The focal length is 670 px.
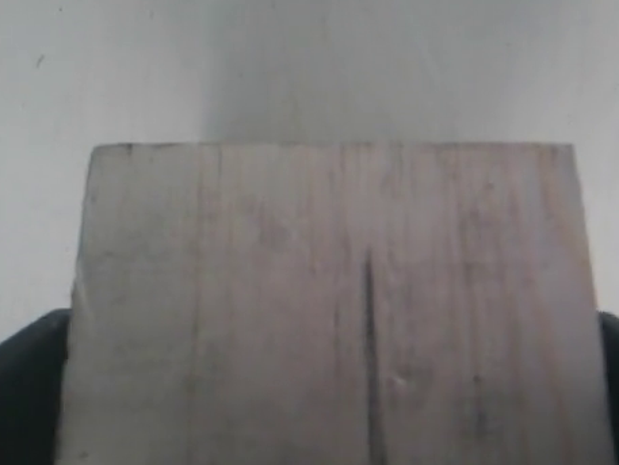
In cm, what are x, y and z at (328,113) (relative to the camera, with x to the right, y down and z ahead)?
(0.6, -3.6, 19.7)

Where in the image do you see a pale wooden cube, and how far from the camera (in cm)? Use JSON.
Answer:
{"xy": [332, 336], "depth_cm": 10.0}

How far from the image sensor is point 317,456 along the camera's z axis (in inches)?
3.81

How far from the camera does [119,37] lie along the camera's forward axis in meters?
0.204

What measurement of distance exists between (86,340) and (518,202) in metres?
0.068

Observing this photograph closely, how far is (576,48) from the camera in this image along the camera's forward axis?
198 mm

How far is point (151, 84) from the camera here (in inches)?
7.91

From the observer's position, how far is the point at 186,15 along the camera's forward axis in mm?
205

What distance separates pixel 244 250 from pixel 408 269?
2.5 centimetres

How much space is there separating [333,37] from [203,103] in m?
0.045

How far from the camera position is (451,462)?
96mm

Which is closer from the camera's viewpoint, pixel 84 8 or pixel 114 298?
pixel 114 298

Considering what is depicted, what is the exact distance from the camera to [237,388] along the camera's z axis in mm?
99

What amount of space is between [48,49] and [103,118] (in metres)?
0.030

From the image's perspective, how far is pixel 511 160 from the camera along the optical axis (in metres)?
0.106

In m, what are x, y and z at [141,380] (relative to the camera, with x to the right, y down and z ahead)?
(-0.024, 0.021, 0.099)

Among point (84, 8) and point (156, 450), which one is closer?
point (156, 450)

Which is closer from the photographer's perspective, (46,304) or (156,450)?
(156,450)
